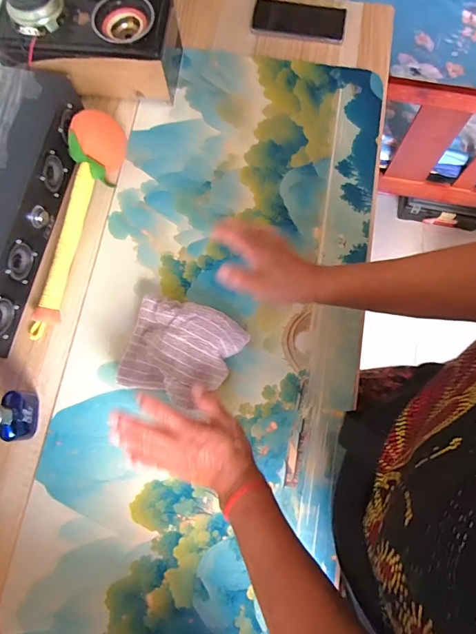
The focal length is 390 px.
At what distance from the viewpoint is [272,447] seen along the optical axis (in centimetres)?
50.8

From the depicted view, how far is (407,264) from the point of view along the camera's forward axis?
0.40 m

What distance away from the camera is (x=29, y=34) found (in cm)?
57.0

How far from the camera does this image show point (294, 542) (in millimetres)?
362

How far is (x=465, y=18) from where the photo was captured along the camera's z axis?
124.1 cm

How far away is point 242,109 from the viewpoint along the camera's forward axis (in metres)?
0.64

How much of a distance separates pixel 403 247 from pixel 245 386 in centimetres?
124.3

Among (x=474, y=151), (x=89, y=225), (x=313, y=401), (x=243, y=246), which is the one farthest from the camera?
(x=474, y=151)

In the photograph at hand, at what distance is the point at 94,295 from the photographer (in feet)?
1.87

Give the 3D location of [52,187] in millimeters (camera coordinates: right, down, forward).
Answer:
(-276, -194, 580)

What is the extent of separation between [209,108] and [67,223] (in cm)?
29.8

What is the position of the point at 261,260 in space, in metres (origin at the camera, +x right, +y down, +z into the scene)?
(0.027, -0.065, 0.442)

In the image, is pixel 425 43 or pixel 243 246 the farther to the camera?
pixel 425 43

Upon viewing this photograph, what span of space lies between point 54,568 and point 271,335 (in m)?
0.40

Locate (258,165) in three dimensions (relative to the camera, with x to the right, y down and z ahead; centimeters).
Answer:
(3.2, -23.9, 61.1)

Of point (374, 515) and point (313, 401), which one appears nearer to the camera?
point (374, 515)

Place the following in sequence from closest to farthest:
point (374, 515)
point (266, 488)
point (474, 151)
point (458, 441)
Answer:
point (458, 441)
point (374, 515)
point (266, 488)
point (474, 151)

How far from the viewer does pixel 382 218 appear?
1484mm

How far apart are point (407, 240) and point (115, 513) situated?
140.8 centimetres

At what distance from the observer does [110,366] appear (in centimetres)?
53.7

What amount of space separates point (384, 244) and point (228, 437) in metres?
1.33

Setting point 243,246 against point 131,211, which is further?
point 131,211

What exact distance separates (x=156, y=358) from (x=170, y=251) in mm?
172
